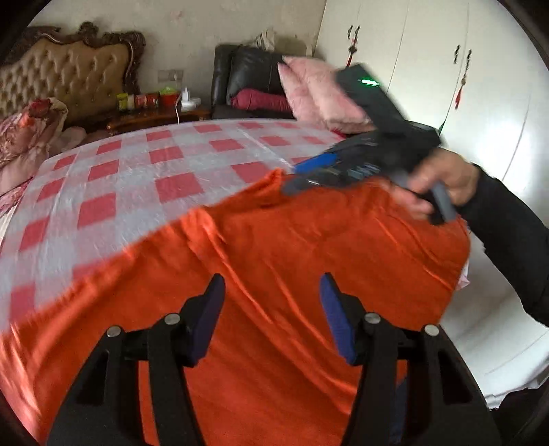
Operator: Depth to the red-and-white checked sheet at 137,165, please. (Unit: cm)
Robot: Approx. 28.2 centimetres
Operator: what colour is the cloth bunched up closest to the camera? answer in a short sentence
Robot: the cloth is bright orange.
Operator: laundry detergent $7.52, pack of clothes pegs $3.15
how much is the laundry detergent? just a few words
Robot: it's $7.52
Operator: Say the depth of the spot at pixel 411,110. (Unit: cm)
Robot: Approx. 83.7 centimetres
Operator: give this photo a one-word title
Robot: bedroom
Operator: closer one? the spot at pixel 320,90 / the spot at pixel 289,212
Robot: The spot at pixel 289,212
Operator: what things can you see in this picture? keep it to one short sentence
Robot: there's a bed with a checked sheet, a bright cloth, some pillows, a small bedside table, white cabinet doors and a hand holding a black gripper device.
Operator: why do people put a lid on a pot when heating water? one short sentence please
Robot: the lid traps heat so the water boils faster.
